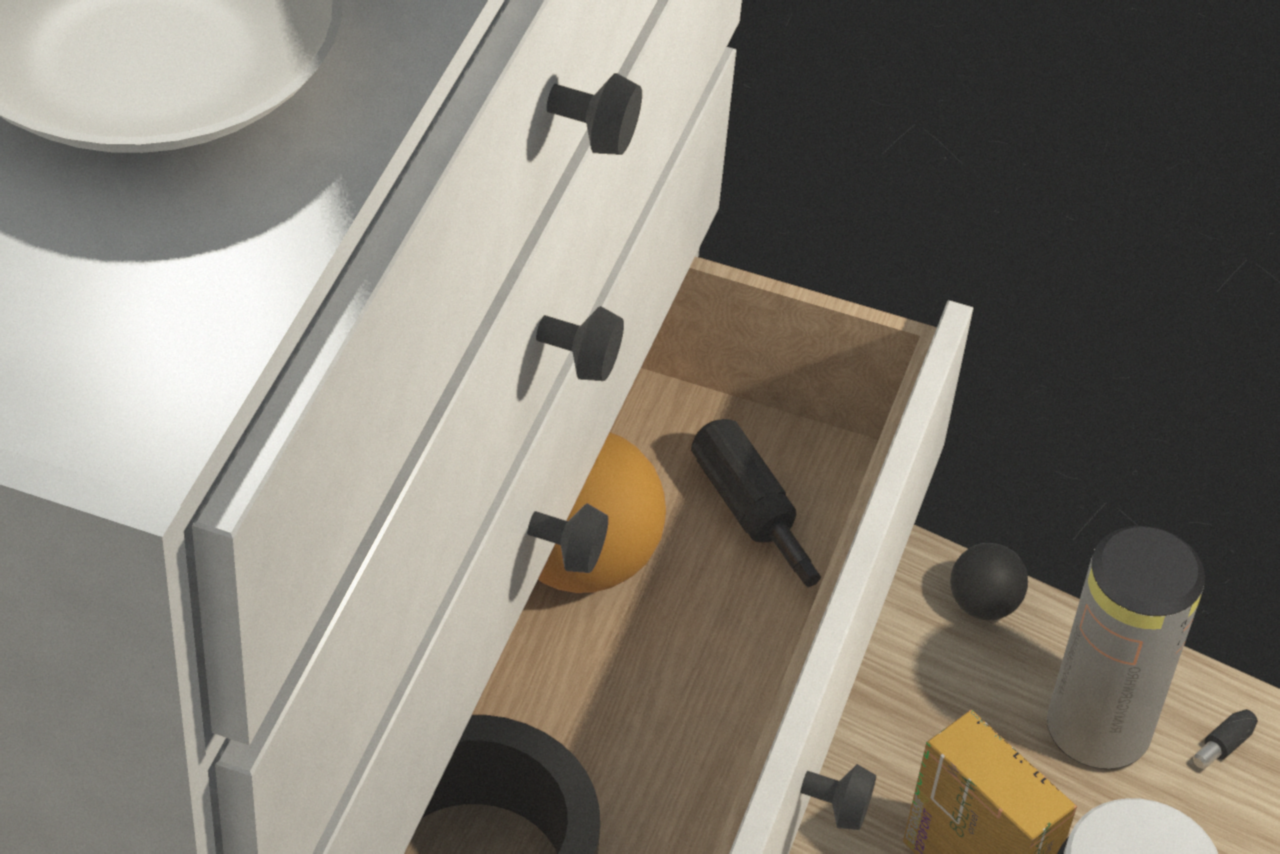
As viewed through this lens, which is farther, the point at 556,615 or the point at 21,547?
the point at 556,615

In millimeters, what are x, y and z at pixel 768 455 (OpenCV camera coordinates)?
(62, 14, 1358)

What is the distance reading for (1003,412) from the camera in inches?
103.97

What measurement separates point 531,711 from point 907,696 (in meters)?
0.25

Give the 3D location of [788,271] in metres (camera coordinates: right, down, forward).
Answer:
(0.144, -0.151, 2.745)

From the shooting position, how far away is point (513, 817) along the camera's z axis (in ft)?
3.99

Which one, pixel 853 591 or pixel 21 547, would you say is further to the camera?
pixel 853 591

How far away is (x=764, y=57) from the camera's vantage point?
2.95 meters

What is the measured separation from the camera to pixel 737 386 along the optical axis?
137.6cm

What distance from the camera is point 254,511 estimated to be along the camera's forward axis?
2.513ft

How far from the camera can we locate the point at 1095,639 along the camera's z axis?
4.380ft

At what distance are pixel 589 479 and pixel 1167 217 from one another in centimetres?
168.2

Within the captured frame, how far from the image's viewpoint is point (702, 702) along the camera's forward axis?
4.137 feet

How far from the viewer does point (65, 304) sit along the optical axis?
0.79m

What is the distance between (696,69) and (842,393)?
0.794 ft

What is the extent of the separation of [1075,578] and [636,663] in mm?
1303
